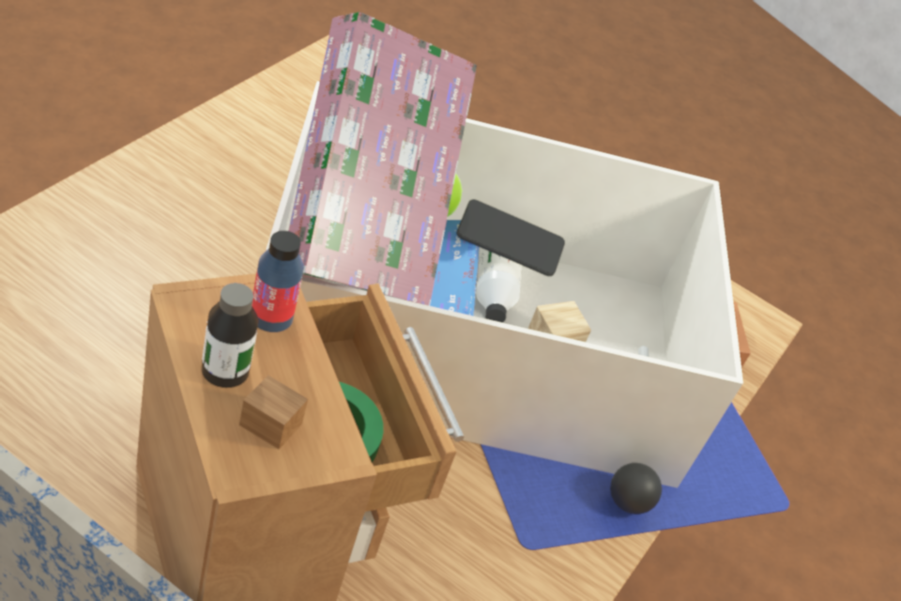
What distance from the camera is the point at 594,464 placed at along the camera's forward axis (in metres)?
1.575

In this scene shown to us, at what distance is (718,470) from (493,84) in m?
1.912

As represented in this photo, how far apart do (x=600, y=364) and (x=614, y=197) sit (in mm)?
397

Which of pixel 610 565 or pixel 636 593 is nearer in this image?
pixel 610 565

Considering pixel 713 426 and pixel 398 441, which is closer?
pixel 398 441

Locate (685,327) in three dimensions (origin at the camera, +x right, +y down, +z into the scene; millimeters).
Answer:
(339, 39, 1699)

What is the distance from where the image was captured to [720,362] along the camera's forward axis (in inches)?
59.79

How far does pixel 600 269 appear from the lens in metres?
1.860

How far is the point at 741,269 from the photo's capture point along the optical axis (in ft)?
9.885

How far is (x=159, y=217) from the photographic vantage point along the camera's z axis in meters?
1.725

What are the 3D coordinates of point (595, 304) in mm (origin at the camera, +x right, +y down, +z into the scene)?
(222, 6, 1808)

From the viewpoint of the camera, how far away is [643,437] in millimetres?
1528

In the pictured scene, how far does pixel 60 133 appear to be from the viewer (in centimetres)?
276.4

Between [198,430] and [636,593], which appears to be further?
[636,593]

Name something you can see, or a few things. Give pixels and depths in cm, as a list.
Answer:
- ball (635, 488): 150.0 cm

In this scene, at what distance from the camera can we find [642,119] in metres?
3.387

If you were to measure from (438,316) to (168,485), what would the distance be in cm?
37.2

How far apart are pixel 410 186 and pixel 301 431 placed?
41.8 cm
